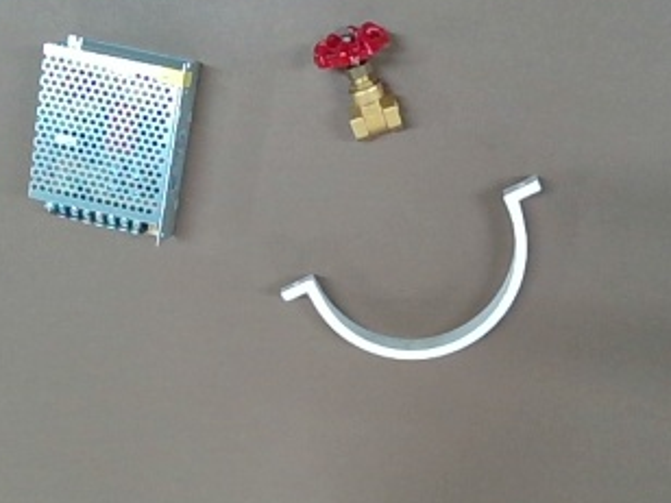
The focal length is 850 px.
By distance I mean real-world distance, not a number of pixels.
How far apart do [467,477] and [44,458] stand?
13.48 inches

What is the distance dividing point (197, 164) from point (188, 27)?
0.320ft

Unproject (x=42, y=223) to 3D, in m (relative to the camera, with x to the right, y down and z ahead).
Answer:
(-0.223, -0.022, 0.647)

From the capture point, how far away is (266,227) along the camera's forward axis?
62.7cm

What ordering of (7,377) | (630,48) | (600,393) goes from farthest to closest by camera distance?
1. (7,377)
2. (600,393)
3. (630,48)

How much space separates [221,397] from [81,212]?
6.99 inches

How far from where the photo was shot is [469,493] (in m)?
0.656

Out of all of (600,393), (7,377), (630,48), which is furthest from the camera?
(7,377)

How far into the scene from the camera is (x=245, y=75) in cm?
60.3

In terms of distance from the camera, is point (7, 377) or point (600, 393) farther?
point (7, 377)

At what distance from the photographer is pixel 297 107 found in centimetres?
60.4

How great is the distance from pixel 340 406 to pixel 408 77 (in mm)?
253

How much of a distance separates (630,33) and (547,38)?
5.5 cm

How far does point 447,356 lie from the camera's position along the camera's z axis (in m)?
0.632

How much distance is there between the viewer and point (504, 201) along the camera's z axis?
0.602 metres

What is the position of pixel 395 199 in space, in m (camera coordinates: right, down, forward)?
(0.043, -0.038, 0.611)

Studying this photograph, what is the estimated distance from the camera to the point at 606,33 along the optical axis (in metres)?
0.568

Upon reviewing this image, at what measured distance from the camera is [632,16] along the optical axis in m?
0.564

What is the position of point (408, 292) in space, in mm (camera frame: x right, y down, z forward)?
(54, 31, 625)

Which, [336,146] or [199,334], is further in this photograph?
[199,334]

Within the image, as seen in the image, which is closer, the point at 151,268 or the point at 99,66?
the point at 99,66

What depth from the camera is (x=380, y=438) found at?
654 millimetres

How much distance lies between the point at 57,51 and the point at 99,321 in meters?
0.207
